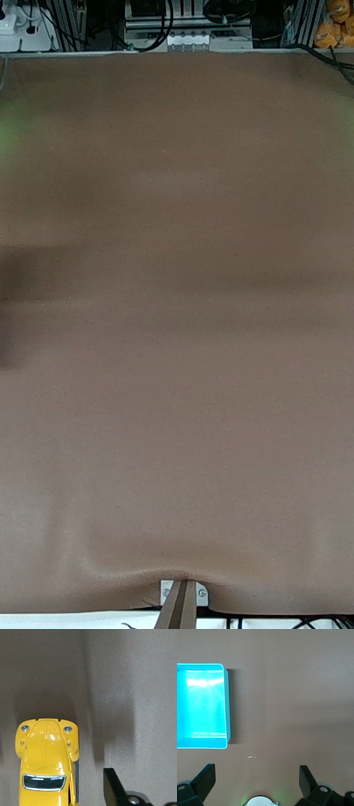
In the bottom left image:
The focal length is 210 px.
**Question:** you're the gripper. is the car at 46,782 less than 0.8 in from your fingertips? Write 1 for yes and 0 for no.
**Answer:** 0

